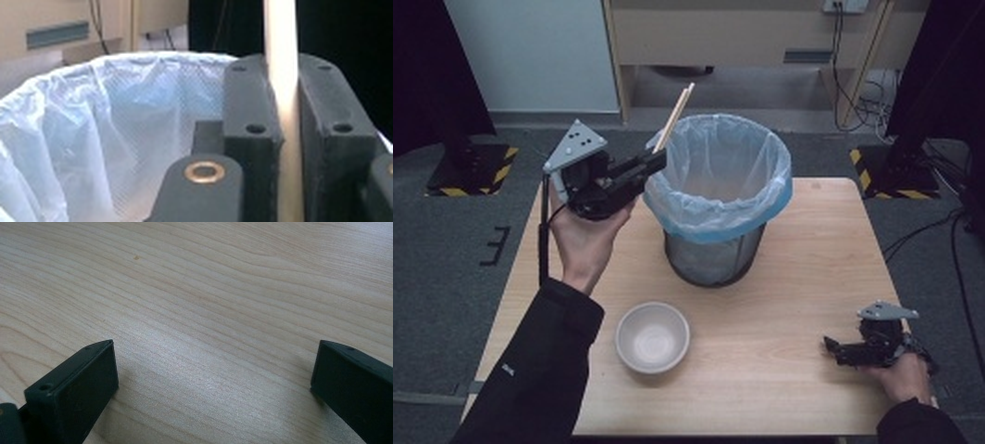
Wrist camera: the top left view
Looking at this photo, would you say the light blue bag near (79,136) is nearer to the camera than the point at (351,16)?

Yes.

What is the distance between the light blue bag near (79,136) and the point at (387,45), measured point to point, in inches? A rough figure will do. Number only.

46

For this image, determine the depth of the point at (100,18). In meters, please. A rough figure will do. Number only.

1.70

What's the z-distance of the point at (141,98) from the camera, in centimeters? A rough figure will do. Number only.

36

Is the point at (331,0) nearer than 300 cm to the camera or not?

Yes.

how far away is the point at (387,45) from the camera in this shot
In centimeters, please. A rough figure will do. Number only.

131

